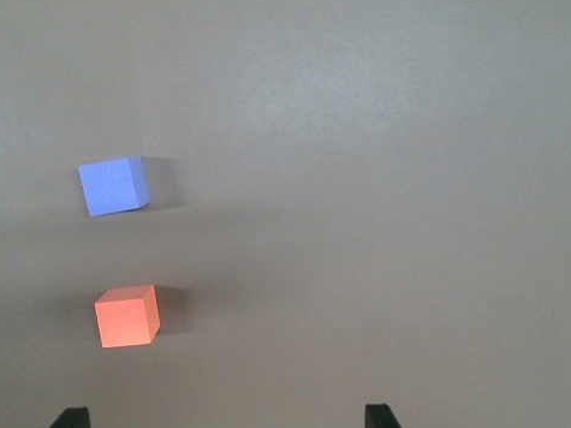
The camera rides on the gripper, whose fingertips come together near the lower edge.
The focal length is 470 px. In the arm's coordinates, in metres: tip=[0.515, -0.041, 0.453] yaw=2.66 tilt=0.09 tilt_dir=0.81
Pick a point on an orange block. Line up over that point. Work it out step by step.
Orange block: at (126, 310)
Where the gripper would land: (256, 218)
Offset right in the picture ≈ -0.162 m
Offset up in the picture ≈ -0.107 m
Picture right, in the arm's axes = (cos(yaw), sin(yaw)) = (cos(2.66), sin(2.66)) = (-0.886, 0.463)
Picture up, in the arm's axes = (-sin(yaw), cos(yaw)) = (-0.463, -0.886)
Move = offset right × picture right + offset up × picture up = -0.162 × (-0.886, 0.463) + (-0.107) × (-0.463, -0.886) = (0.193, 0.020) m
Target = tip + move = (0.515, -0.041) + (0.193, 0.020) = (0.708, -0.021) m
Distance to move = √(0.193² + 0.020²) = 0.194 m
Lined up before the move (within 0.02 m)? 0.194 ≥ 0.02, so no
